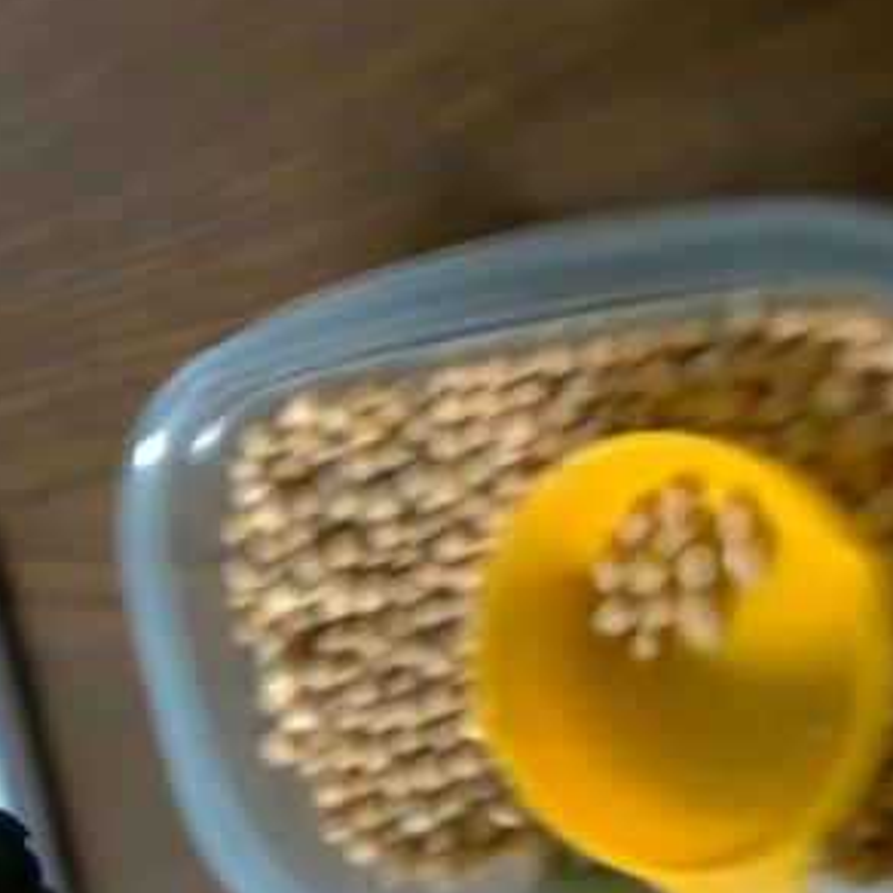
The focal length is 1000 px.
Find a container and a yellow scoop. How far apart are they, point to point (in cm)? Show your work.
Container: pixel (536, 285), depth ≈ 14.4 cm
Yellow scoop: pixel (692, 759), depth ≈ 15.8 cm
Gap across the image ≈ 7.6 cm
Depth gap = 15.8 - 14.4 = 1.4 cm
Distance = √(gap across the image² + depth gap²) = √(7.6² + 1.4²) = 7.7 cm
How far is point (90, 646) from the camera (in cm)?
31.0
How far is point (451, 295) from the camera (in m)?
0.150
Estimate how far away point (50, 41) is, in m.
0.264
